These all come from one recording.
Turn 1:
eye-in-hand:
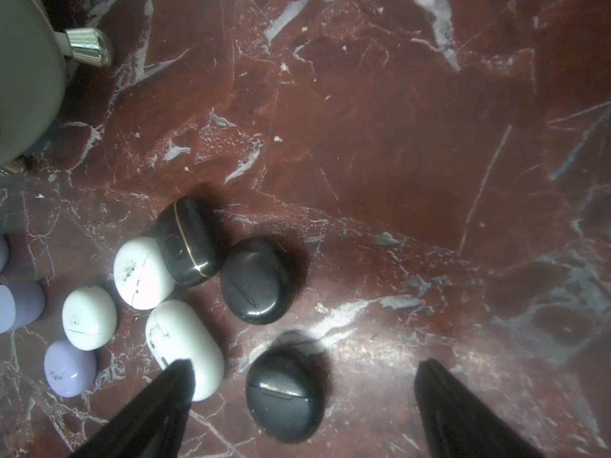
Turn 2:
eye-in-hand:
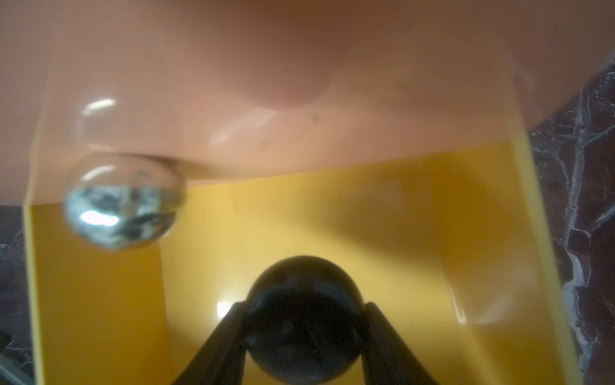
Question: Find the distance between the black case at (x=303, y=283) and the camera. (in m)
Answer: 0.076 metres

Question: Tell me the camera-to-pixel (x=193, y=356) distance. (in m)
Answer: 0.164 metres

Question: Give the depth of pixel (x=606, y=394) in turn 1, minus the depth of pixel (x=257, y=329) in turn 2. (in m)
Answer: 0.038 metres

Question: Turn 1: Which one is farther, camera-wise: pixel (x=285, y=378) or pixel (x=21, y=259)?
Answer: pixel (x=21, y=259)

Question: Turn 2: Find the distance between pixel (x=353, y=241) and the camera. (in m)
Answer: 0.151 metres

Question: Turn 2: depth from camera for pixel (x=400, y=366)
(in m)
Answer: 0.061 metres

